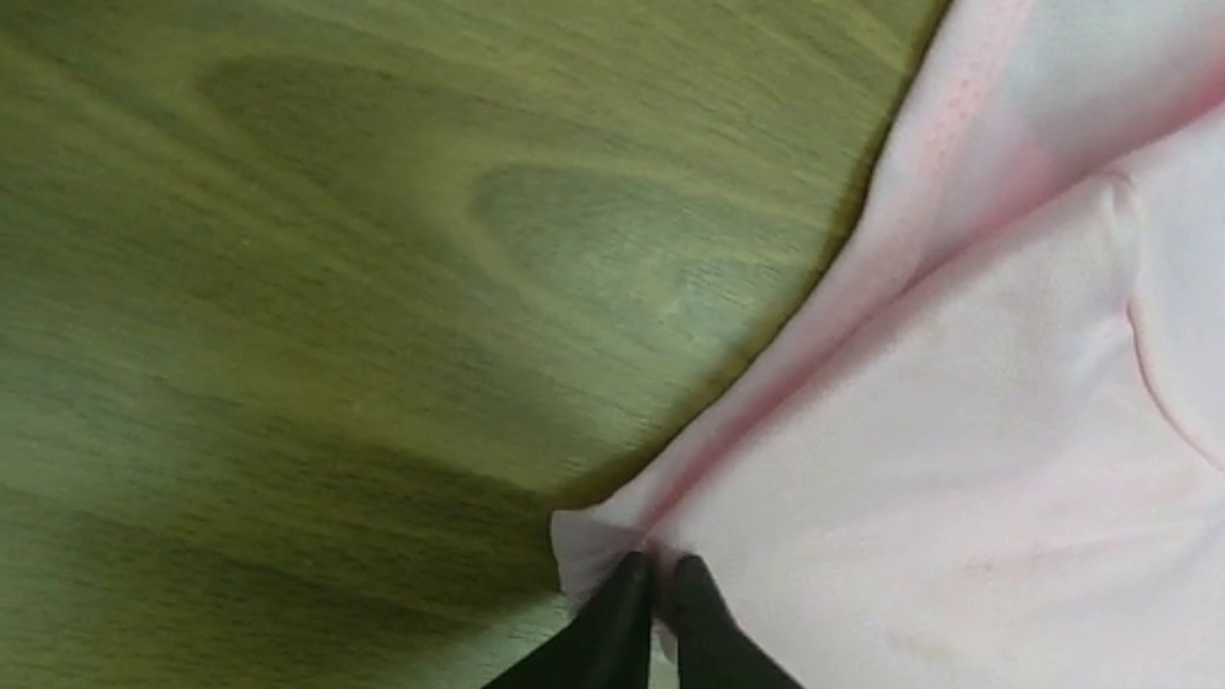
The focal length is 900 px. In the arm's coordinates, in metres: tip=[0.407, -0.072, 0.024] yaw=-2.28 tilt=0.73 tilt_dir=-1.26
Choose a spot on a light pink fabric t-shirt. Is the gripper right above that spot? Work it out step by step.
Light pink fabric t-shirt: pixel (1058, 477)
Going straight down, the gripper lands at: (642, 561)
Gap right in the image ≈ 0.090 m
Gap up in the image ≈ 0.006 m
Image right, in the arm's axes = (cos(yaw), sin(yaw)) = (cos(-2.28), sin(-2.28)) = (-0.651, -0.759)
Image up, in the arm's axes = (-sin(yaw), cos(yaw)) = (0.759, -0.651)
Move = gap right * image right + gap up * image up = 0.090 * (-0.651, -0.759) + 0.006 * (0.759, -0.651) = (-0.054, -0.072) m
Goal = tip + move = (0.407, -0.072) + (-0.054, -0.072) = (0.353, -0.144) m
Distance to move = sqrt((-0.054)^2 + (-0.072)^2) = 0.090 m
Lined up (within 0.02 m)? 0.090 >= 0.02, so no
